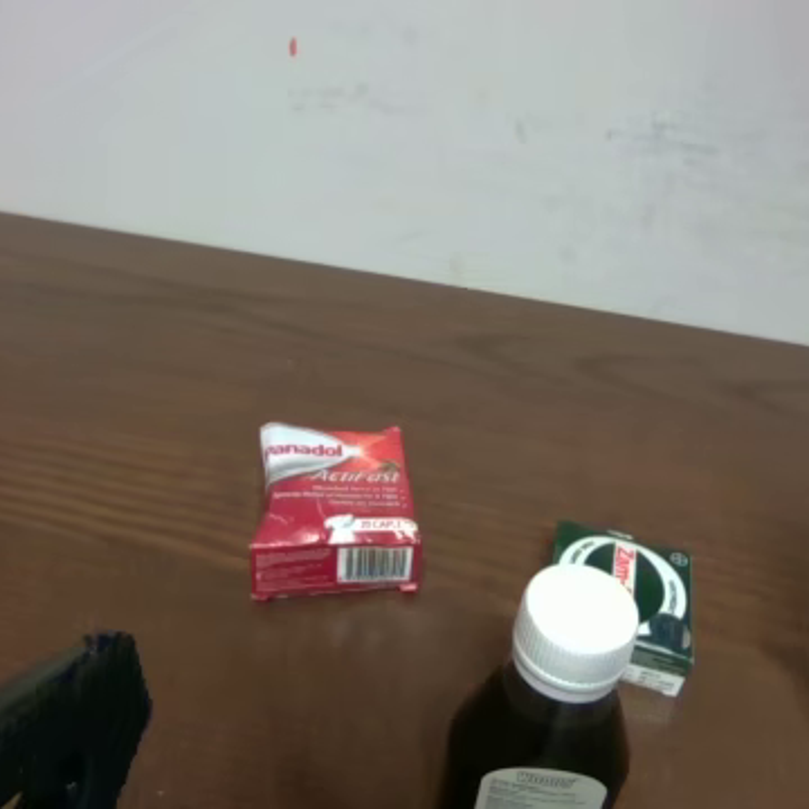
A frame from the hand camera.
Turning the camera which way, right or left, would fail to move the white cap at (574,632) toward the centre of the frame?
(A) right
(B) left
(B) left
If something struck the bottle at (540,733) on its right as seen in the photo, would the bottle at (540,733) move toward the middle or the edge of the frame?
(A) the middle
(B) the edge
(A) the middle
